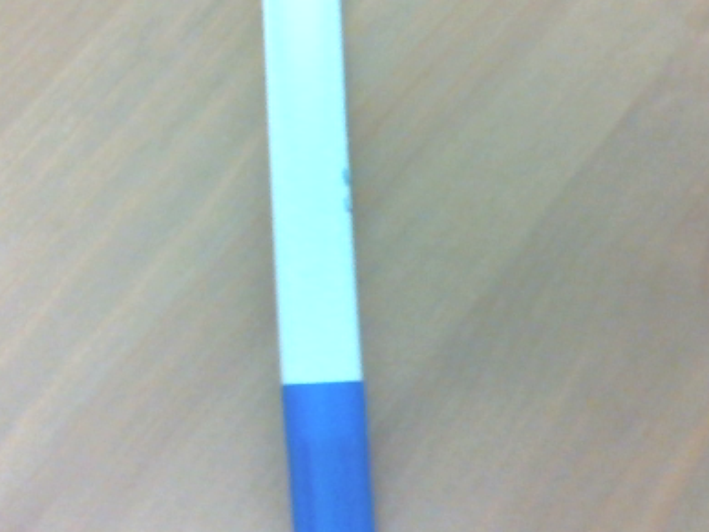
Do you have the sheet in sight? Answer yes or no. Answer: No.
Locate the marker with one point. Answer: column 311, row 238
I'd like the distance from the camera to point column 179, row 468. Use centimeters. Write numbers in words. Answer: Twenty-one centimetres.
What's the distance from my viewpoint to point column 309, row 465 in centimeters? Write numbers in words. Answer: Twenty-one centimetres.
